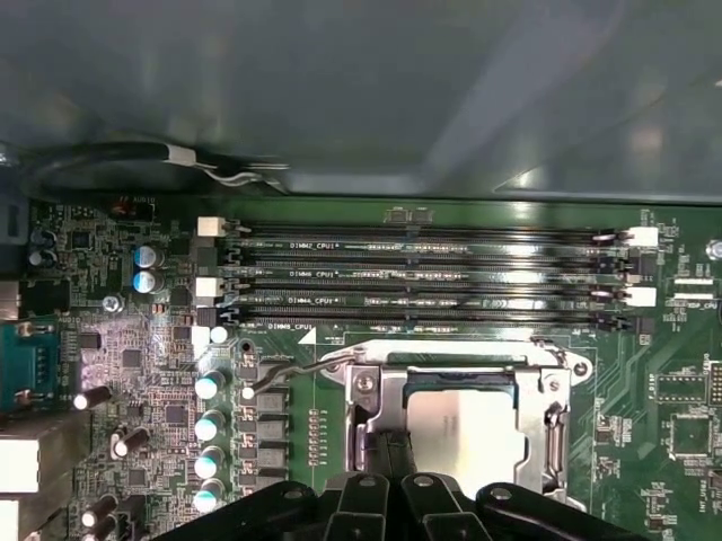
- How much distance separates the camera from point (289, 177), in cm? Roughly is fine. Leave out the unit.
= 16
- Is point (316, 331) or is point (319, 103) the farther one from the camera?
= point (316, 331)
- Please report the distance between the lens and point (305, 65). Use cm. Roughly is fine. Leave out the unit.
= 7
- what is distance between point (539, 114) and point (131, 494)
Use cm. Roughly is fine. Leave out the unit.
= 19
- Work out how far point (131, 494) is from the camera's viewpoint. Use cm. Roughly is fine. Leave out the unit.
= 17
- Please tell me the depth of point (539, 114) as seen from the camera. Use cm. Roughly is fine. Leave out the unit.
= 9
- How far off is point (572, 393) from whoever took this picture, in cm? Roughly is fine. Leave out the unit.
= 17
